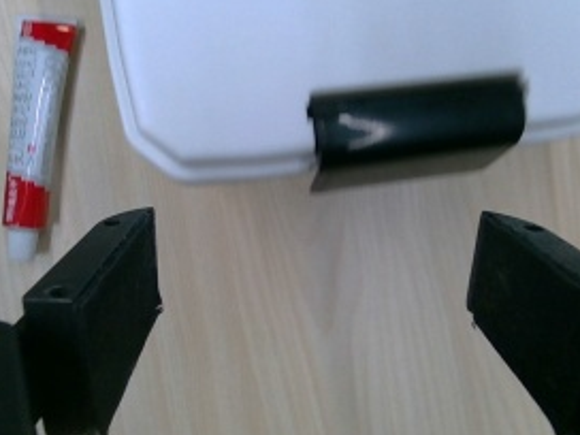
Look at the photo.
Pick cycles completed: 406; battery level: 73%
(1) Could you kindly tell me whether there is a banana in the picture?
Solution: No, there isn't.
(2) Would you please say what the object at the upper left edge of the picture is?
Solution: A red and silvery-white tube
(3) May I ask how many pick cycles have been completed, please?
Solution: 406 pick cycles
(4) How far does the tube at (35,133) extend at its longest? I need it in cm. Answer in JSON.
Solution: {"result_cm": 12.9}
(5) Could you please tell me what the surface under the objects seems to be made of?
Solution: It seems to be made of light-coloured wood or a wood-look laminate.
